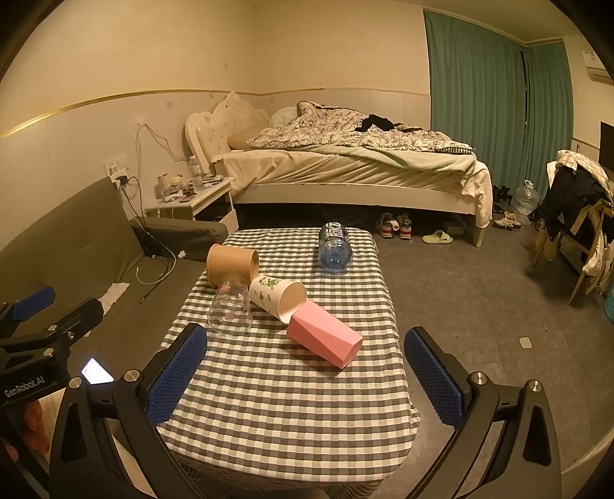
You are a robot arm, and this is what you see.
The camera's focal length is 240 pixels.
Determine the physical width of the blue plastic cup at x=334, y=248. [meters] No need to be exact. Around 0.07m
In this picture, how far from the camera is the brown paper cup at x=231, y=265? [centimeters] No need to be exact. Around 43cm
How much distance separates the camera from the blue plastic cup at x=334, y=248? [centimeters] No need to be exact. Around 47cm
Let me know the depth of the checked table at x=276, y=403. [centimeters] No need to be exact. Around 27cm
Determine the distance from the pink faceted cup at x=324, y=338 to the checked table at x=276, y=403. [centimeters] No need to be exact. Around 11cm
